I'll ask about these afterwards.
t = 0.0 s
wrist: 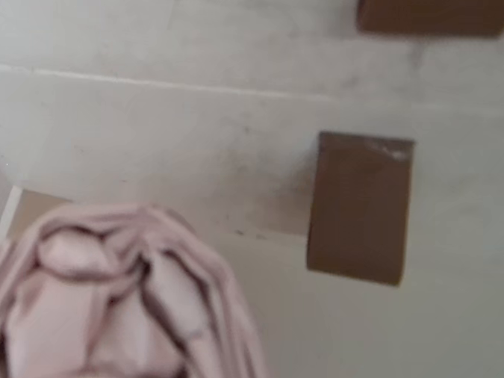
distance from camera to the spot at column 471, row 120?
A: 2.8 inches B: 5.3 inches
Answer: B
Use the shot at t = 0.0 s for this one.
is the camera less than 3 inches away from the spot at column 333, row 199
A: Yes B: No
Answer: B
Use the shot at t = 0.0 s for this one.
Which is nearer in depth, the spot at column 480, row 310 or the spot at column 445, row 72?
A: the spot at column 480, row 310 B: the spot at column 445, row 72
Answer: B
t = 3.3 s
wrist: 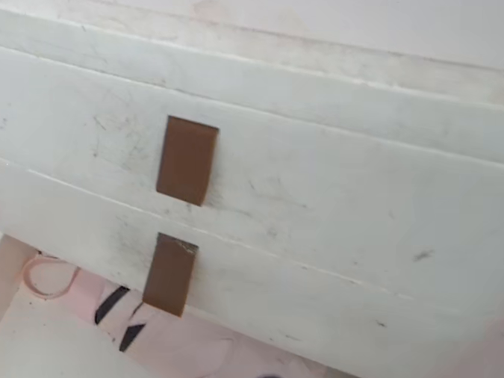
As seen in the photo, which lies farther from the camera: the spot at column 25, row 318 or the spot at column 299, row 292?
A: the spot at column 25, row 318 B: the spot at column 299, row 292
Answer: A
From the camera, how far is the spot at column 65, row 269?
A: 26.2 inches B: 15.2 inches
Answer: B
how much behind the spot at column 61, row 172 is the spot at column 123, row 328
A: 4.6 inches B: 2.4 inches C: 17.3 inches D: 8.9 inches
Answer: A
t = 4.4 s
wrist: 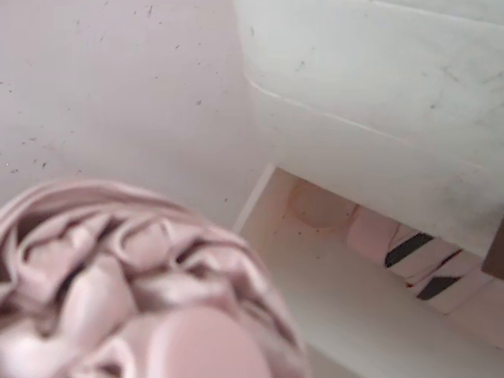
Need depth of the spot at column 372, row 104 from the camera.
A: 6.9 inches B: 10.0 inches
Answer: B
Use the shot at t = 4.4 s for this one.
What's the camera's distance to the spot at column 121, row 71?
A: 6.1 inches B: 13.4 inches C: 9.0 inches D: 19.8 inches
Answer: D
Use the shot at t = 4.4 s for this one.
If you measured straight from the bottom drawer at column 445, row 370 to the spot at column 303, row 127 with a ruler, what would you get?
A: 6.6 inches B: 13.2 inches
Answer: A
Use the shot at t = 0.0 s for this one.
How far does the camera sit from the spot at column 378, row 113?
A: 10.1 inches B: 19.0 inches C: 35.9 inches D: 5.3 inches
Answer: D
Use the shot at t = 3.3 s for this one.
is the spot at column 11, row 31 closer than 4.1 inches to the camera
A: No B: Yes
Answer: A
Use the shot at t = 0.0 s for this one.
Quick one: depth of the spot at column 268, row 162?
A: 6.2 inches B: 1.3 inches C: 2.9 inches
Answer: A
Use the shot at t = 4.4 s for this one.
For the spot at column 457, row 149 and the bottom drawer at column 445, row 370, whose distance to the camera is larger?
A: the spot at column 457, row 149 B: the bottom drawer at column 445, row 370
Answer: B
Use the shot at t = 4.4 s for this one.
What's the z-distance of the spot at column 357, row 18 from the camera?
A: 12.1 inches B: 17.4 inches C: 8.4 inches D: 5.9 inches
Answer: C
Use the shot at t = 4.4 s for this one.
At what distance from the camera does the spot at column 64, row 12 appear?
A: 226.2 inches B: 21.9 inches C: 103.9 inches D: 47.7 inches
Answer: B
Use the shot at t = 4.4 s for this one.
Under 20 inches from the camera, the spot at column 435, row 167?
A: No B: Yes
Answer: B
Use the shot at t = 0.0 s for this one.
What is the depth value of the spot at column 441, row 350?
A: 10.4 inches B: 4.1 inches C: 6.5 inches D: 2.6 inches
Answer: A
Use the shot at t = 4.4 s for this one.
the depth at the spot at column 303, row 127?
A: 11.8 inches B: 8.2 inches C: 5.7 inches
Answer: A
